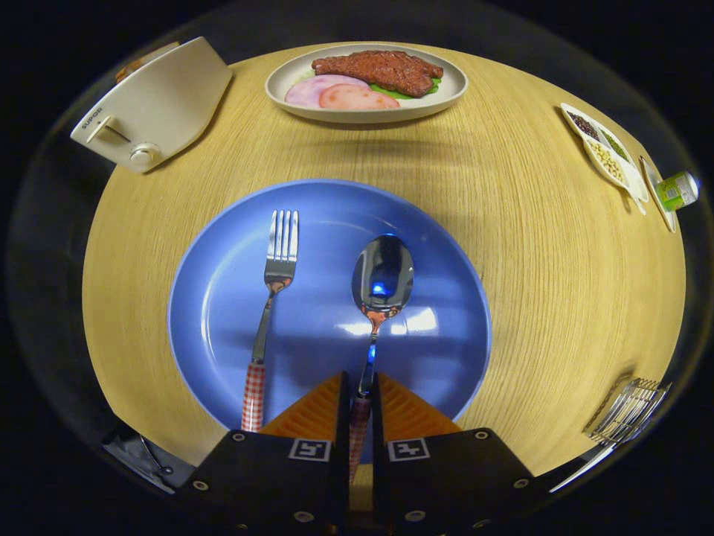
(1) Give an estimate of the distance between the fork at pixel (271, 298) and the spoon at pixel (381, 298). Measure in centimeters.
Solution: 7.2 centimeters.
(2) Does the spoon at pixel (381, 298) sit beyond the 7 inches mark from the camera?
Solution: No.
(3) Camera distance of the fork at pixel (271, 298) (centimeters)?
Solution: 15.4 centimeters.
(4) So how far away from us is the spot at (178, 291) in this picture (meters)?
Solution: 0.143 meters.
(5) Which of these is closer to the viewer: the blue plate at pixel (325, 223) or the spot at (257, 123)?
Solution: The blue plate at pixel (325, 223).
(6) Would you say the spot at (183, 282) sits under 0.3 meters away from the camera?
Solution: Yes.
